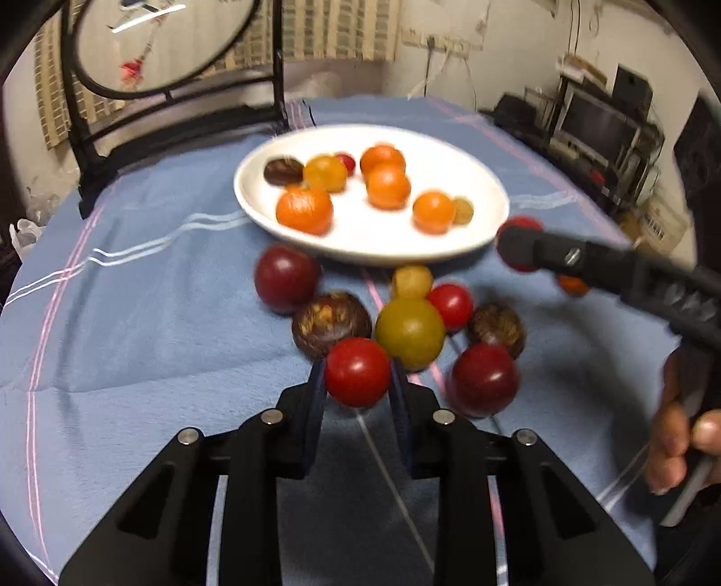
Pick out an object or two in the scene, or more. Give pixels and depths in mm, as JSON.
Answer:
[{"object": "green-yellow fruit", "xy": [410, 332], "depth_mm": 131}, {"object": "white plate", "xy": [450, 162], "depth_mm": 287}, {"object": "small red tomato", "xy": [358, 371], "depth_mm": 102}]

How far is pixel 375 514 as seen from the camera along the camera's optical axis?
0.100 m

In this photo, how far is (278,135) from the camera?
1.222 ft

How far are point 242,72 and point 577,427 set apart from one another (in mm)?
1206

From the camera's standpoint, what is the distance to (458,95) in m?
0.977

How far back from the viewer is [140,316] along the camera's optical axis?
0.515 ft

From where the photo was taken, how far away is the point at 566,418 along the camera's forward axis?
127 millimetres

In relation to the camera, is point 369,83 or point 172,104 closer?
point 172,104

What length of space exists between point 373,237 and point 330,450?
0.153m

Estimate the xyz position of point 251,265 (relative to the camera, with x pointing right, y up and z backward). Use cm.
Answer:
(-7.7, 2.3, -19.3)

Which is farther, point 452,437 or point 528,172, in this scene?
point 528,172

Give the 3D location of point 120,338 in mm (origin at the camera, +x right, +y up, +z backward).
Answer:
(-171, -30, -144)

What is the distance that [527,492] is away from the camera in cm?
4.3

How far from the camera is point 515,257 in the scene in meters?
0.113

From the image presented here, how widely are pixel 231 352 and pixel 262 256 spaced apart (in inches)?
2.35

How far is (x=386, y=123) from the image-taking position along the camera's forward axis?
43.1 centimetres

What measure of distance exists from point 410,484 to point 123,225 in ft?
1.162

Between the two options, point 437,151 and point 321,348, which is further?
point 437,151
